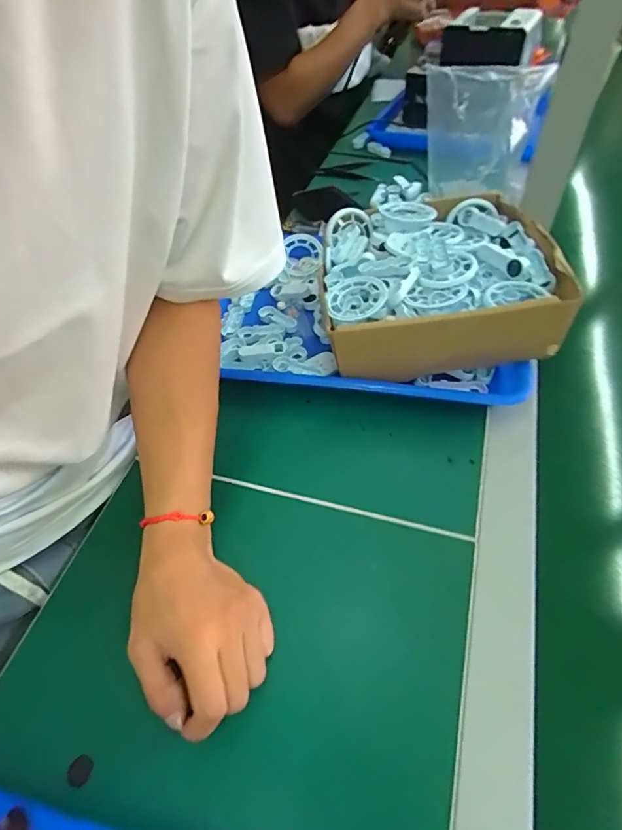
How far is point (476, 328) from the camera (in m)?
0.433
